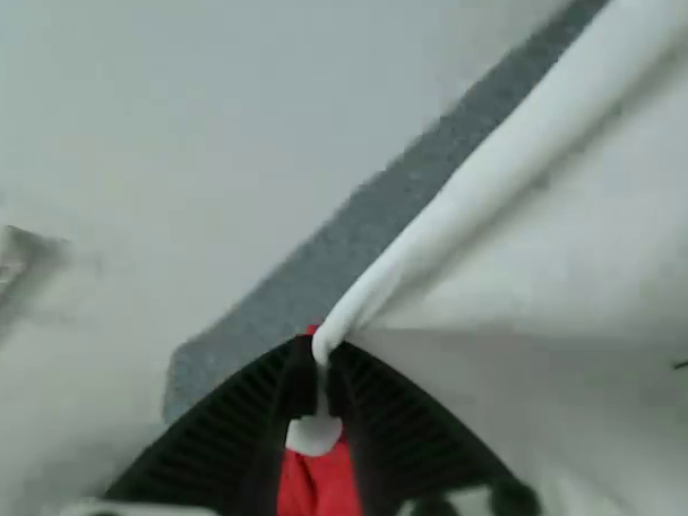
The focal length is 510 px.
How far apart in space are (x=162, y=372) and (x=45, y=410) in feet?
0.529

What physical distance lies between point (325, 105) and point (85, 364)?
17.77 inches

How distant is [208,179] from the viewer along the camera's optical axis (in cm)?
53.9

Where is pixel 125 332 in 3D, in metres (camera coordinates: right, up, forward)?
(-0.274, -0.093, 0.642)

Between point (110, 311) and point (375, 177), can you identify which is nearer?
point (375, 177)

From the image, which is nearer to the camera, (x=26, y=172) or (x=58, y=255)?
(x=26, y=172)

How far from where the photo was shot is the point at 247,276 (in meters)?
0.631

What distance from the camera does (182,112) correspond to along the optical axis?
19.05 inches

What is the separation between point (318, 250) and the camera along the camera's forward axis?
0.563m

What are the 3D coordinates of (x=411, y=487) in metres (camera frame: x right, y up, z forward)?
(0.011, -0.038, 0.084)

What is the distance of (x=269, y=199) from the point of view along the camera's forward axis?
56.9 cm

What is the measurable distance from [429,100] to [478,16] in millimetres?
88

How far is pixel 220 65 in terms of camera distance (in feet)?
1.524

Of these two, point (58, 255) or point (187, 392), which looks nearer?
point (58, 255)

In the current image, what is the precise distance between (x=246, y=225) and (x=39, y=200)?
0.204m

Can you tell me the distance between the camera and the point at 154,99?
1.543ft

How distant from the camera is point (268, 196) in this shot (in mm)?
567

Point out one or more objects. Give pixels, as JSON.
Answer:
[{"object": "white hem", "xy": [497, 206]}]
